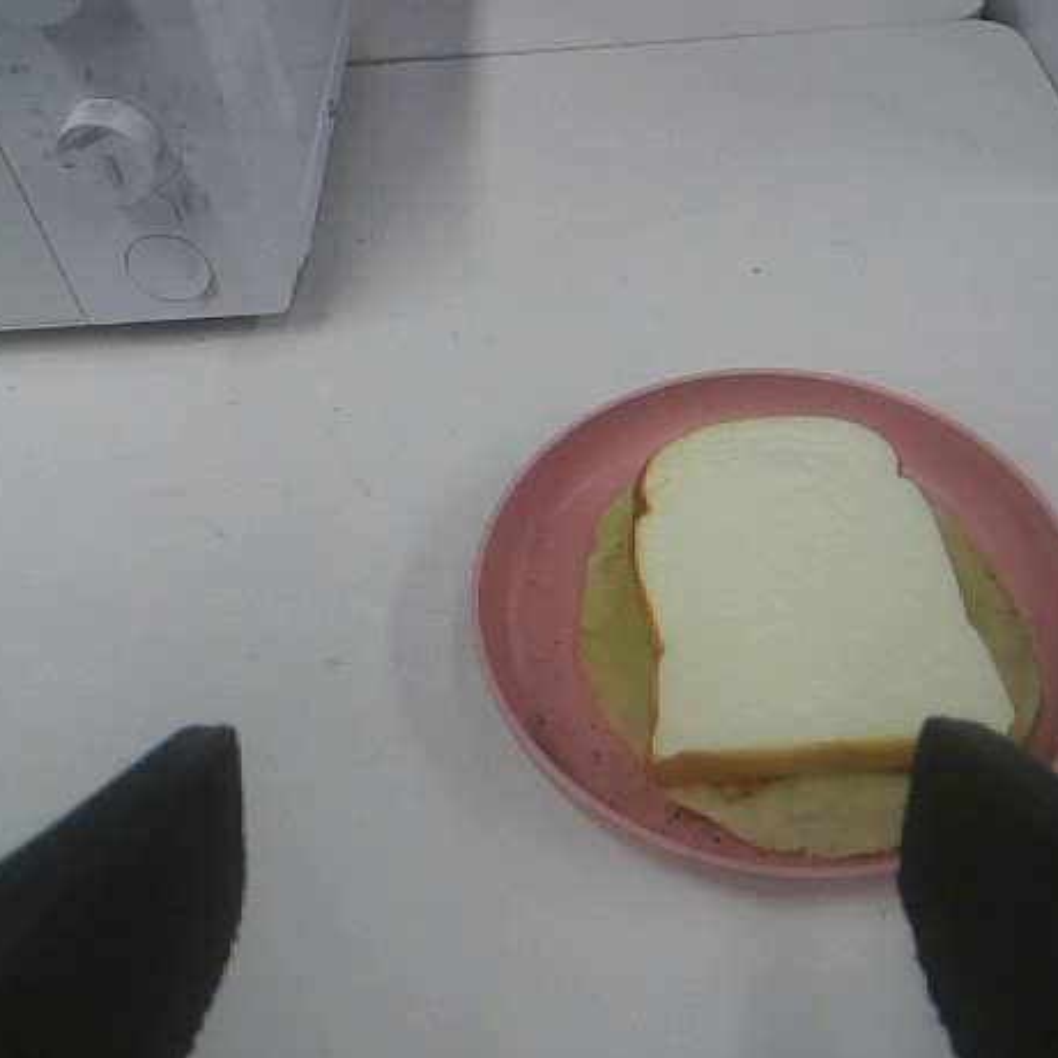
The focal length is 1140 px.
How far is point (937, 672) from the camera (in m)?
0.35
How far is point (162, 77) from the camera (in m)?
0.43
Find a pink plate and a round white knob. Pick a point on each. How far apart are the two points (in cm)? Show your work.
Pink plate: pixel (543, 527), depth: about 44.0 cm
Round white knob: pixel (109, 132), depth: about 43.4 cm
Offset in the image plane: about 22.0 cm
Depth offset = 44.0 - 43.4 = 0.6 cm
Straight-line distance = sqrt(offset in the image plane^2 + depth offset^2) = sqrt(22.0^2 + 0.6^2) = 22.0 cm
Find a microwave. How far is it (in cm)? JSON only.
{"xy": [58, 162], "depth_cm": 46.1}
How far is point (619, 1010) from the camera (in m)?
0.34
